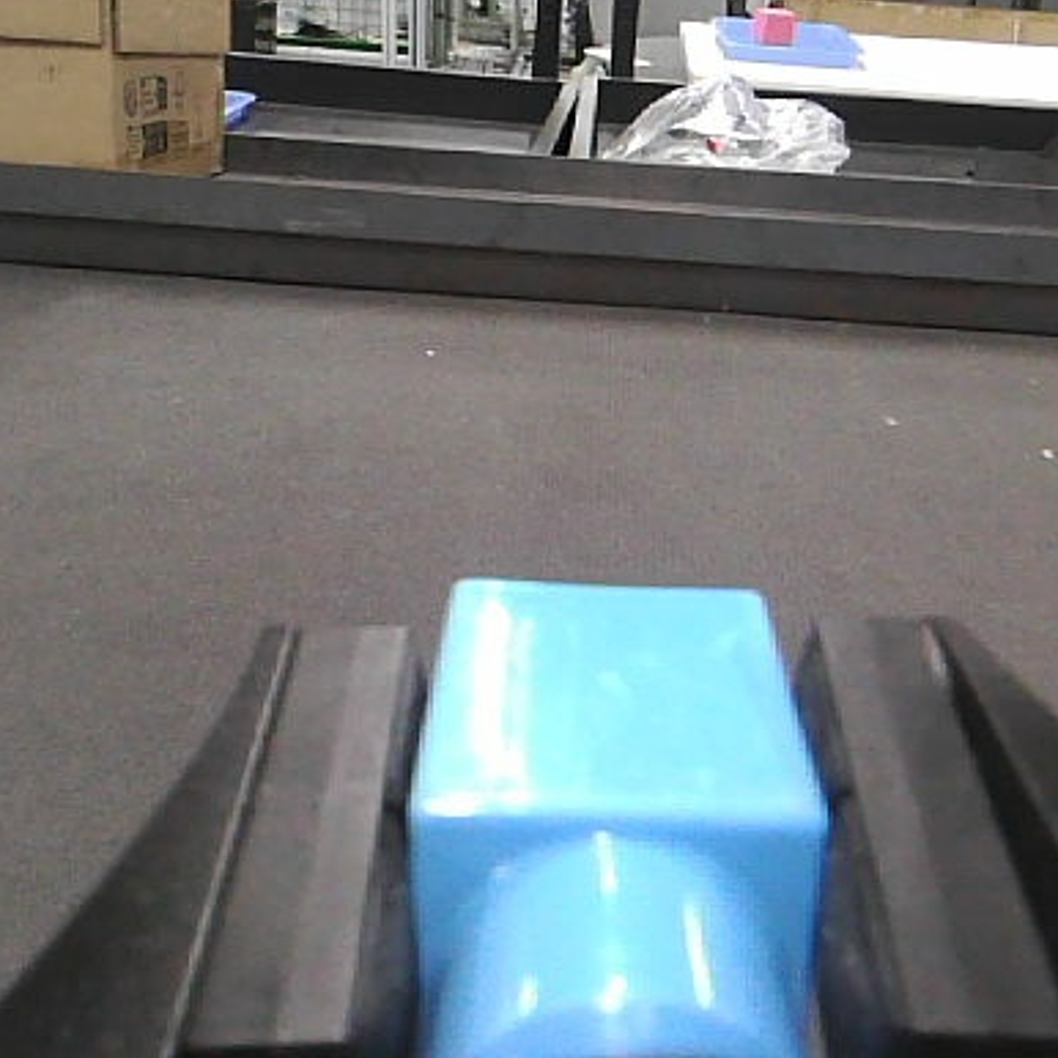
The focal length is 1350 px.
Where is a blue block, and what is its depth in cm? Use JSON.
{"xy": [604, 700], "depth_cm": 10.0}
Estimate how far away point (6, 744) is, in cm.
53.1
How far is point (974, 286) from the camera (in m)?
0.992
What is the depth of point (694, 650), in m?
0.107
